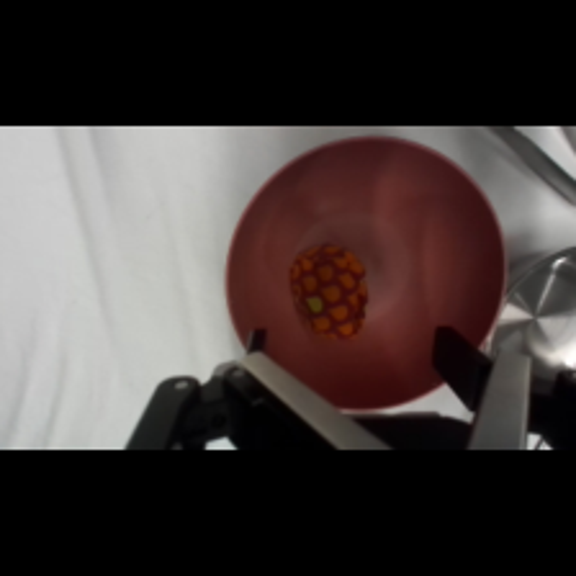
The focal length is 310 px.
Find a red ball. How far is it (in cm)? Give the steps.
Pixel: (330, 291)
Endpoints: (329, 245), (329, 338)
Size in pixels = 338 - 245 = 93 px
True size ~ 6.6 cm
Depth = focal length * true size / size in pixels = 310 * 6.6 / 93 = 22.0 cm
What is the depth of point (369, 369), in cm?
24.4
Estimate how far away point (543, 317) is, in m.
0.249
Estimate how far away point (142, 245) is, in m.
0.249
